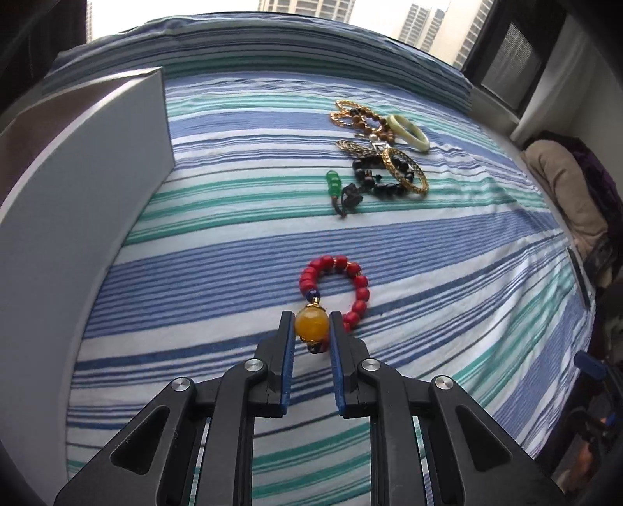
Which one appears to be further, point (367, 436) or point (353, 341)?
point (367, 436)

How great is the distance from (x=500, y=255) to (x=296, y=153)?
0.881 ft

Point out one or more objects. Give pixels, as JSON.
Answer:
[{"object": "red bracelet", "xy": [337, 286]}, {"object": "grey box", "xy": [97, 187]}]

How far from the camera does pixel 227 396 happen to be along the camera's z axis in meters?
0.06

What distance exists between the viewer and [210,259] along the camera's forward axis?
0.505 feet

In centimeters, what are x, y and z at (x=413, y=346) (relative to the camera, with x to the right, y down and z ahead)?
(7.4, 6.3, 15.0)

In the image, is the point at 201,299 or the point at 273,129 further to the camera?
the point at 273,129

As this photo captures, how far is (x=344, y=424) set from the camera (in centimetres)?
11.6

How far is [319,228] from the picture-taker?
0.19 metres

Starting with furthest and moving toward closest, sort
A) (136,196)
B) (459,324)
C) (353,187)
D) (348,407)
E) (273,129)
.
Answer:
(273,129) → (353,187) → (459,324) → (136,196) → (348,407)

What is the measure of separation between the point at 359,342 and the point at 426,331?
0.10m

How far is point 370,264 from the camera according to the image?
17.9 cm

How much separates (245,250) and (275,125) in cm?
17.7

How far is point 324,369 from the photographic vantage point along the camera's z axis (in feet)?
0.44

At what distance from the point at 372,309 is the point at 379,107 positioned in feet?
1.25

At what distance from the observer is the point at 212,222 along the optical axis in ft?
0.56

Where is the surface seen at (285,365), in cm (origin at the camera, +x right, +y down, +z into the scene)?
(-0.8, 3.8, 7.9)

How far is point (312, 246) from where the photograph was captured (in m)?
0.18
